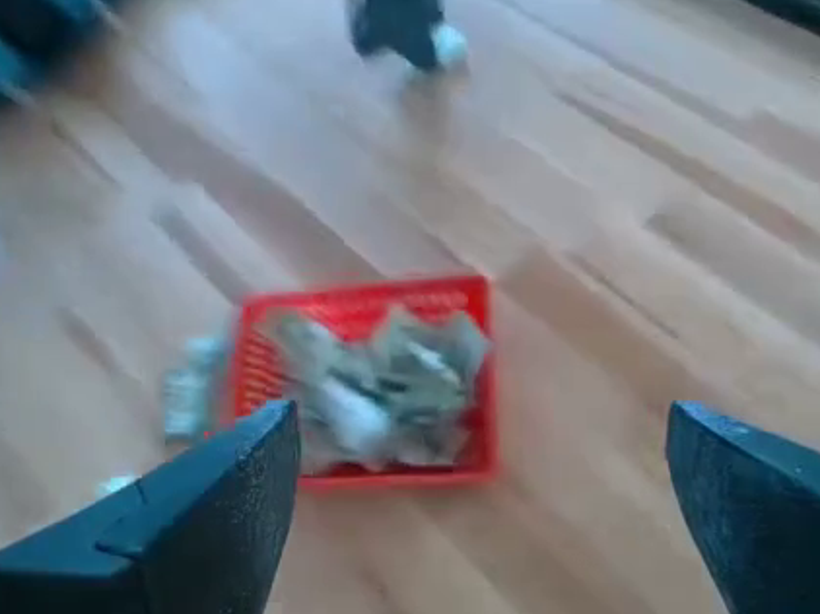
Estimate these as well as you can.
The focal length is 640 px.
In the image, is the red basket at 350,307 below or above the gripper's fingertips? Above.
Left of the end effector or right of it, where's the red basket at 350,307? Left.
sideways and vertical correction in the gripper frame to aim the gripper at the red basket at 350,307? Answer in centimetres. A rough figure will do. Left 6 cm; down 7 cm.
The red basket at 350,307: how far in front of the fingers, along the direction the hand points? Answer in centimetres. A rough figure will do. 26 cm.
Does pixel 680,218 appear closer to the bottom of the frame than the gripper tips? No.
